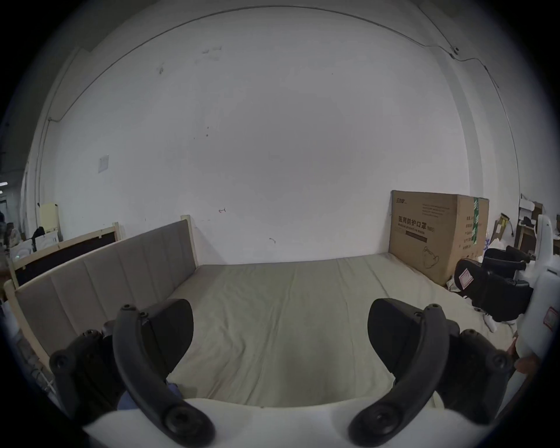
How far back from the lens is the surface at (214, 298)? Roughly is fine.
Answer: Approximately 72 centimetres
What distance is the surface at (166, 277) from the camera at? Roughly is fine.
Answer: Approximately 71 centimetres
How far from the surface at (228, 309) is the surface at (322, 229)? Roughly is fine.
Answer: Approximately 77 centimetres
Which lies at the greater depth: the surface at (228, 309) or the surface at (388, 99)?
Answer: The surface at (388, 99)
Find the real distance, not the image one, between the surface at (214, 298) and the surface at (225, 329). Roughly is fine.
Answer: Approximately 24 centimetres
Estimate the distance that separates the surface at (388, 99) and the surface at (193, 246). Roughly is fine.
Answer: Approximately 191 centimetres
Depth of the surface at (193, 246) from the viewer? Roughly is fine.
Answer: Approximately 110 centimetres
